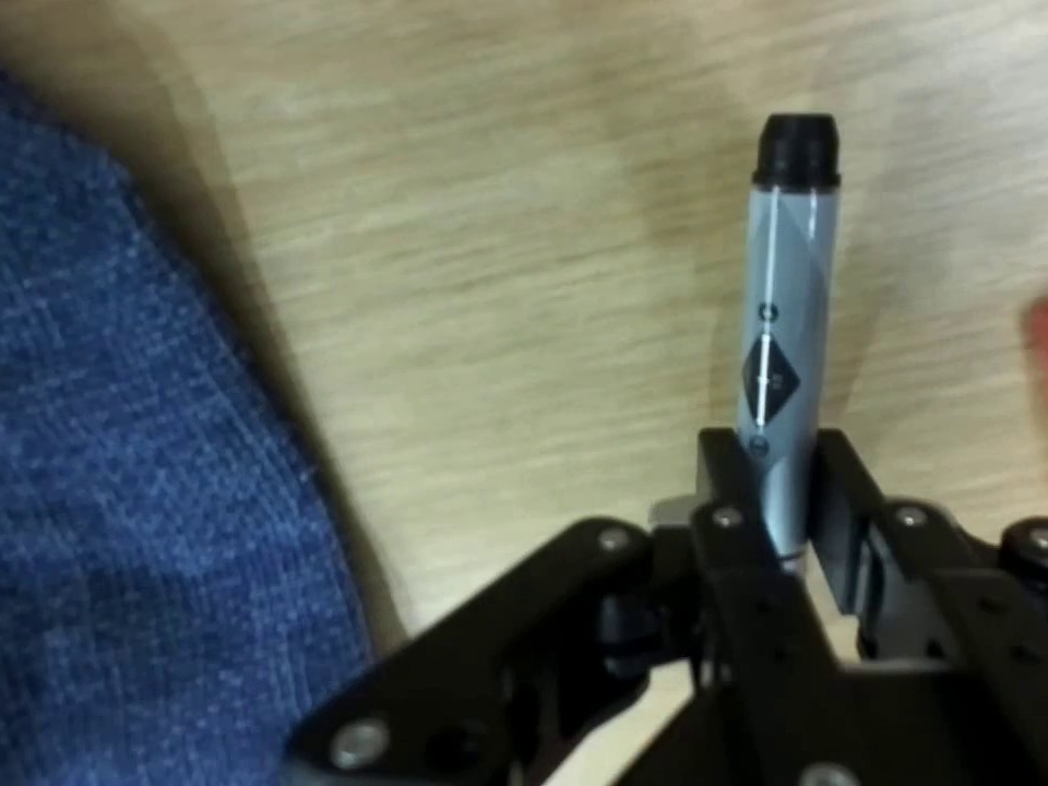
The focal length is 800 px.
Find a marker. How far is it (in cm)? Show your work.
Position in the image: (795, 176)
Edge pixels: (742, 333), (825, 338)
Span in the image = √((825 − 742)² + (338 − 333)²) = 83 px
Physical span ≈ 1.5 cm
Distance from the camera = focal length × physical span / span in the image = 800 × 1.5 / 83 = 14.5 cm
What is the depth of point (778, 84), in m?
0.157
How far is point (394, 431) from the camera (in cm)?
18.4
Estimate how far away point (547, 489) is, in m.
0.190
